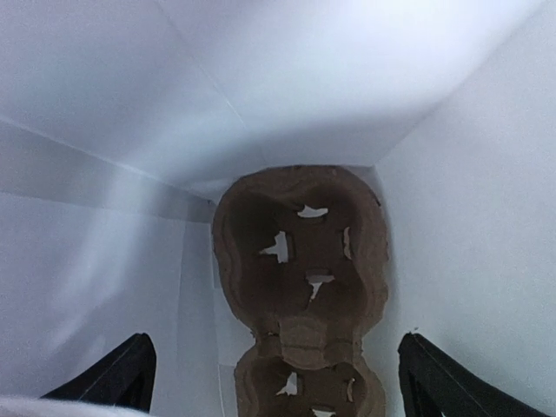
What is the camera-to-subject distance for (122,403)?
7.2 cm

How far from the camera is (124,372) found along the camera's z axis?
0.072 metres

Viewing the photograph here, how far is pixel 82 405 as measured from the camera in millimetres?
50

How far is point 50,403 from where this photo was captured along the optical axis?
1.80 inches

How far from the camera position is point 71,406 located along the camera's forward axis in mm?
48

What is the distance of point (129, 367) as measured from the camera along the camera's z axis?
0.075m

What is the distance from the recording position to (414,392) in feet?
0.257

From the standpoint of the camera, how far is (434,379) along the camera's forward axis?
0.067 metres

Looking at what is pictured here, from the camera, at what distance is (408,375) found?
83mm
